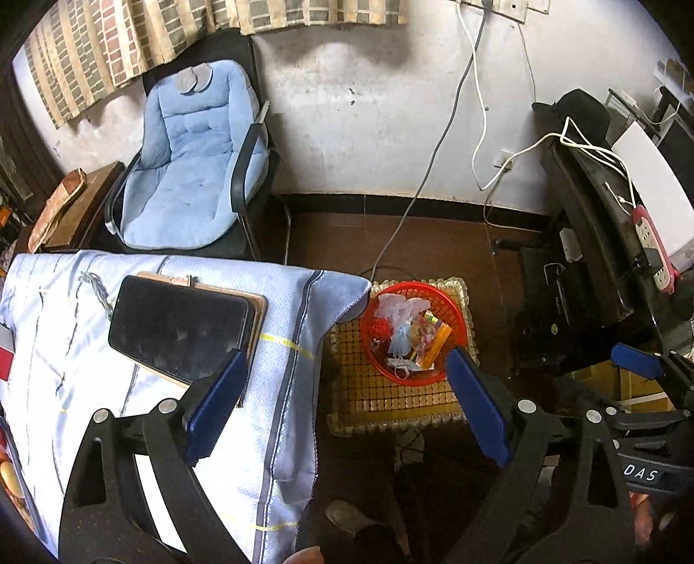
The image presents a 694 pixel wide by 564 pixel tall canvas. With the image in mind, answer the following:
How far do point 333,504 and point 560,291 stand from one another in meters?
1.03

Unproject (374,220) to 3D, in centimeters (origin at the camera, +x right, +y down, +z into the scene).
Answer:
(12.4, -27.4, 123.8)

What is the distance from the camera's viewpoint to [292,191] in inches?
45.35

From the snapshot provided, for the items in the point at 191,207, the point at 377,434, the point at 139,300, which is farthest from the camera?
the point at 377,434

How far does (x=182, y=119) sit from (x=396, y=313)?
0.89m

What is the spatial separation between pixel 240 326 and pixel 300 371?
2.40 inches

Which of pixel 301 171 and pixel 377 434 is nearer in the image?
pixel 377 434

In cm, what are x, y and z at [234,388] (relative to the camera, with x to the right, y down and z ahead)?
(-4.8, 4.6, 9.8)

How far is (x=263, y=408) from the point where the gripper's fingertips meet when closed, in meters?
0.10

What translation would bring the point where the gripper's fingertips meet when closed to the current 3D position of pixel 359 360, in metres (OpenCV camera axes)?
(0.029, 0.174, 0.532)

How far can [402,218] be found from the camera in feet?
4.06

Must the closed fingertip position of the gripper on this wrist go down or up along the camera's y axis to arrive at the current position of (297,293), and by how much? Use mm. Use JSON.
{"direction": "up", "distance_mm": 22}

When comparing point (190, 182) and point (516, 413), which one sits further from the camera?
point (190, 182)

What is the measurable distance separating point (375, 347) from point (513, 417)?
52.1 centimetres

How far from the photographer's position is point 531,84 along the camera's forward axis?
1.781 feet

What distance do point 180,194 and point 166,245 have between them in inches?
8.08

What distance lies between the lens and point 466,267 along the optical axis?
1.11 metres

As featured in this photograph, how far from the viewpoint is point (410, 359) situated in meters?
0.54

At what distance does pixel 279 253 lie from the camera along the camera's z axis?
114.6 cm

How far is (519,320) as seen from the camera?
2.925 feet

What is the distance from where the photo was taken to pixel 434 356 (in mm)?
527

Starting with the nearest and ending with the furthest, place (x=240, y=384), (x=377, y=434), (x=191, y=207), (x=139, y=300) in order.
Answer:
(x=240, y=384) → (x=139, y=300) → (x=191, y=207) → (x=377, y=434)

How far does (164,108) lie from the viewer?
589mm

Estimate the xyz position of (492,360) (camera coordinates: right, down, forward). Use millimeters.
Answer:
(572, 325, 917)

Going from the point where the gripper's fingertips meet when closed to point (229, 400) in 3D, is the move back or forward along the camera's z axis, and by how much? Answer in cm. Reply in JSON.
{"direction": "back", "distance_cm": 3.9}

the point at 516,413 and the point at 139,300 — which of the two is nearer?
the point at 516,413

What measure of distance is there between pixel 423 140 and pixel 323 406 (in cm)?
94.2
